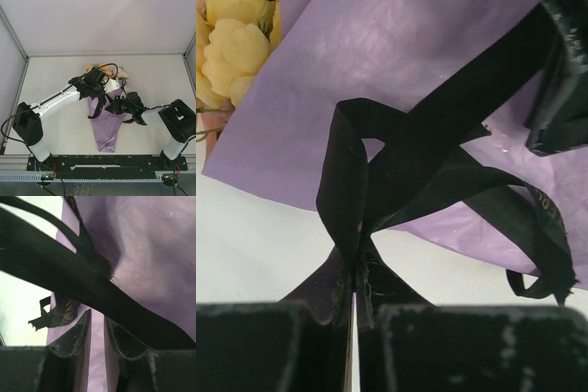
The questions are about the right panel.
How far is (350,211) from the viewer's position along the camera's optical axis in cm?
12.3

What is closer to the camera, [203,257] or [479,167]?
[479,167]

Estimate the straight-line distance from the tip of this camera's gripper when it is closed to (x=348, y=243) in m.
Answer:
0.02

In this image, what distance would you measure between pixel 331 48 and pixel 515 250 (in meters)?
0.17

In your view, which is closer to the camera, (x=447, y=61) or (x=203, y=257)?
(x=447, y=61)

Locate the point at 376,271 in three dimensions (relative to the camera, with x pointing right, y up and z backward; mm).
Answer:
(-5, -21, -100)

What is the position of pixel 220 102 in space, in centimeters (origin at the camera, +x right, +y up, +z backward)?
(-11.9, 6.5, -23.4)

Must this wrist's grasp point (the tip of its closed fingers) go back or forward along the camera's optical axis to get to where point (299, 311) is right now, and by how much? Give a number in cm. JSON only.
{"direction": "back", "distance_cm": 11.5}

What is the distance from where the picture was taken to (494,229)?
0.788 feet

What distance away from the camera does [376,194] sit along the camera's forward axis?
139mm

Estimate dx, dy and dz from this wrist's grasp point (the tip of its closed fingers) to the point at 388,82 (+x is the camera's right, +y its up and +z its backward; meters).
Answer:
(0.014, 0.085, -0.057)

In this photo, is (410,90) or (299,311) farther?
(410,90)

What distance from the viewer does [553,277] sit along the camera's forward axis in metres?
0.24

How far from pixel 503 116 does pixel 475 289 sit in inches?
6.02

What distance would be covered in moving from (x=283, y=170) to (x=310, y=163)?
0.068ft

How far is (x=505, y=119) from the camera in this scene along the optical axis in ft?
0.71

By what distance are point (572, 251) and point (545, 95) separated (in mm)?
112

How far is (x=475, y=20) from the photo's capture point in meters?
0.20

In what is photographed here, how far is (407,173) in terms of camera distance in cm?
14.7

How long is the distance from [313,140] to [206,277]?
1.038 feet

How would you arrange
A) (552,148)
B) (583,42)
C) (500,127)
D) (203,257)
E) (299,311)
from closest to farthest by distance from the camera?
(299,311), (583,42), (552,148), (500,127), (203,257)

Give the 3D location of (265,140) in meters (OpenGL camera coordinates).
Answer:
(-0.080, 0.035, -0.215)

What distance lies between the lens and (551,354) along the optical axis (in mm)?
32

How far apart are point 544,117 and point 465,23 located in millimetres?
71

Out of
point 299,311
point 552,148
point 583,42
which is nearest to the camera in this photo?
point 299,311

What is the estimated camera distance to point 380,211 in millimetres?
140

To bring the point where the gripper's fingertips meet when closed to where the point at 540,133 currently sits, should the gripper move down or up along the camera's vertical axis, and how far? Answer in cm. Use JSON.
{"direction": "up", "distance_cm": 4.9}
